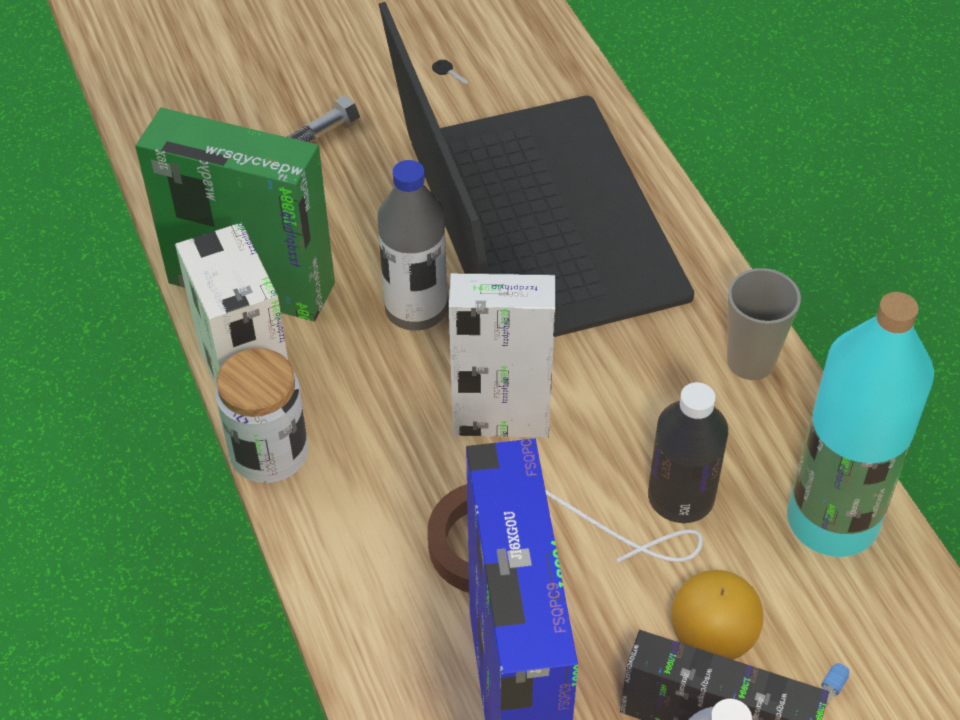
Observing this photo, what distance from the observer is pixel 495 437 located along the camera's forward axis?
1585 millimetres

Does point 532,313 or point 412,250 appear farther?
point 412,250

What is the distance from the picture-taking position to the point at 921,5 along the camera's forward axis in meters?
3.332

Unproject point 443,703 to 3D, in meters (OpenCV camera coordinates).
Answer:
(-0.032, 0.301, 1.410)

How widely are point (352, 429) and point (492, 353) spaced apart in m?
0.192

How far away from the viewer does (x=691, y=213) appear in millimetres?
1768

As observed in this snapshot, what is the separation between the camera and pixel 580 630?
1.453 metres

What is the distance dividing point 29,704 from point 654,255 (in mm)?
1242

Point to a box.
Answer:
[229,296]

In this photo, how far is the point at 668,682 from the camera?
132.9cm

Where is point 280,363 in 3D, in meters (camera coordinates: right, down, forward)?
(-0.184, 0.003, 1.487)

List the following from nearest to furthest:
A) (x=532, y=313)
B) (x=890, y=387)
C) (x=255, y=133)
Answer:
(x=890, y=387), (x=532, y=313), (x=255, y=133)

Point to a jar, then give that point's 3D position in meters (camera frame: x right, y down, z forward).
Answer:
(262, 415), at (-0.198, 0.051, 1.466)

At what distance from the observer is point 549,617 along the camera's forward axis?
1158 millimetres

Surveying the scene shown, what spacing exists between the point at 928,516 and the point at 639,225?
1.063m

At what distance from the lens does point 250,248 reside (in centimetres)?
151.6

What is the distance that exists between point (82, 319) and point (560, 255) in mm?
1361

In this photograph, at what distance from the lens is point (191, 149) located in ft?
5.065

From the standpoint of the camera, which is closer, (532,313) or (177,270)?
(532,313)
